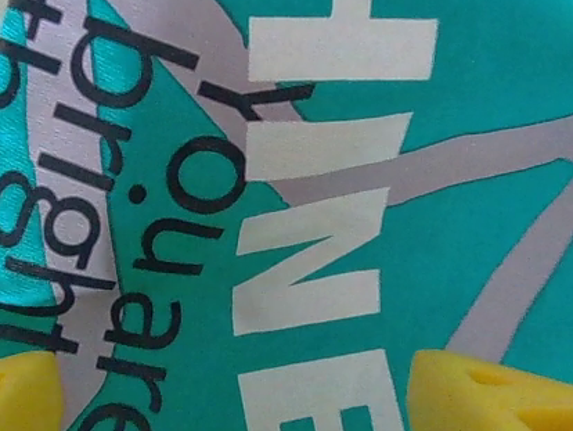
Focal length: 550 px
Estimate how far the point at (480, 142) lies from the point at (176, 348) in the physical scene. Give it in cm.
about 7.8 cm

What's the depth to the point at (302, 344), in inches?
about 4.6 in

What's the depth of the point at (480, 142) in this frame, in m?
about 0.121 m

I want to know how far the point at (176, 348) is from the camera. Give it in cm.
about 11.0 cm

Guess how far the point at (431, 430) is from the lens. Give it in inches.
about 3.6 in

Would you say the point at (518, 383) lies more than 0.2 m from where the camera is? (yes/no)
no

